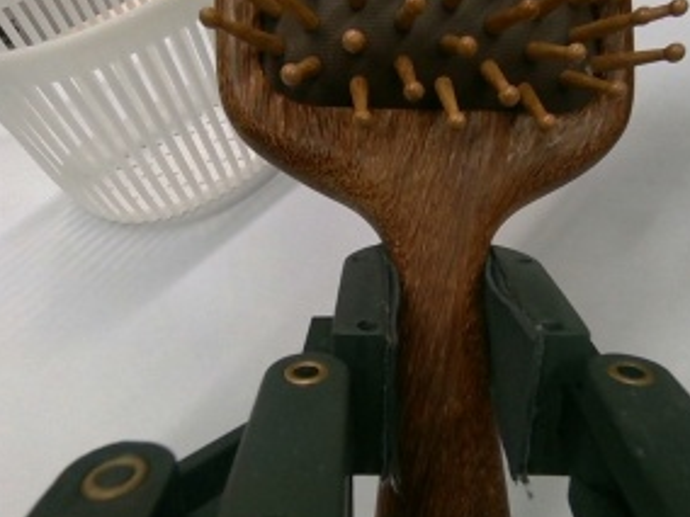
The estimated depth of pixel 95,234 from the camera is 25.8cm.
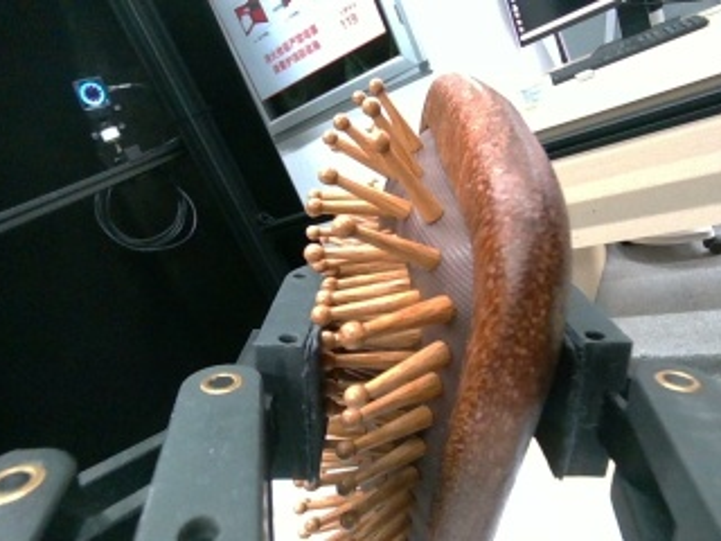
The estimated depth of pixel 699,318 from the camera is 132.8cm.
